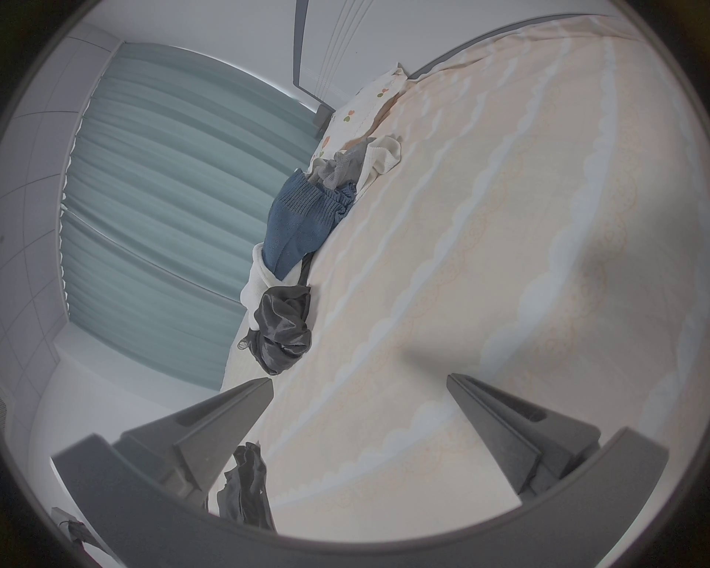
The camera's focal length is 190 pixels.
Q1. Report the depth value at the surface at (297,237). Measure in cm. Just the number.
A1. 33.8

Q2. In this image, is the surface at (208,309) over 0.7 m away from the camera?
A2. yep

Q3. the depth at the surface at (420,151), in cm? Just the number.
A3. 21.4

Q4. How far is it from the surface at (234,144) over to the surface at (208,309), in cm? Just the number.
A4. 146.7

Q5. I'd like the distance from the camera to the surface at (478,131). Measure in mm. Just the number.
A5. 139

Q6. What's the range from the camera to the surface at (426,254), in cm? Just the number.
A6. 14.5

